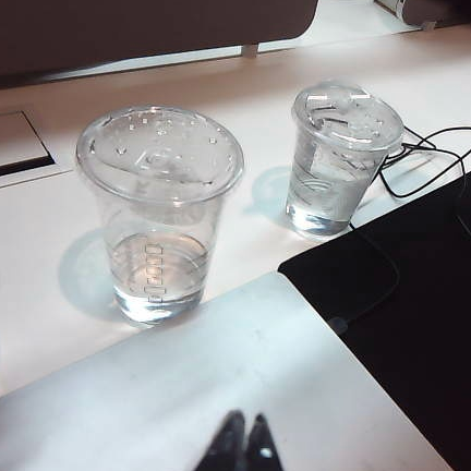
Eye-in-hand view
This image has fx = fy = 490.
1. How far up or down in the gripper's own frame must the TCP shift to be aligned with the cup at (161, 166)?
Down 2.8 centimetres
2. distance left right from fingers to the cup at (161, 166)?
Left 7.2 centimetres
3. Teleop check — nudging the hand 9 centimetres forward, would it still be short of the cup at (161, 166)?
Yes
